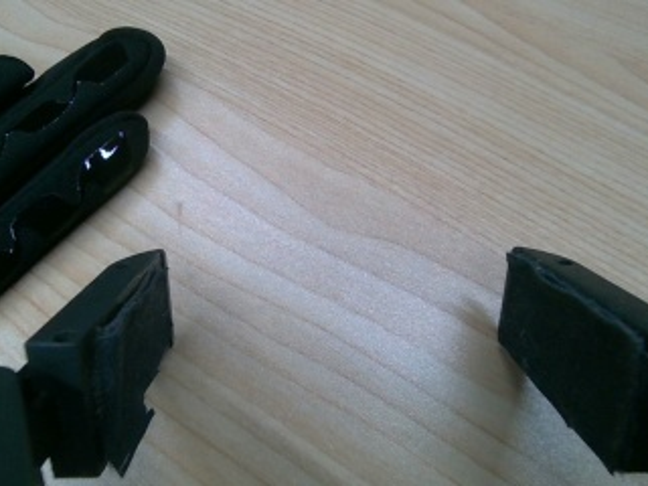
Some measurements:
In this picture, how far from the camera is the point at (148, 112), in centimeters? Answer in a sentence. From the lens, the point at (148, 112) is about 13.6 cm away.
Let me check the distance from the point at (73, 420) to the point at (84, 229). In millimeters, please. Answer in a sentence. In the real scene, the point at (73, 420) and the point at (84, 229) are separated by 69 mm, point to point.
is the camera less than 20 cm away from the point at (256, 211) Yes.
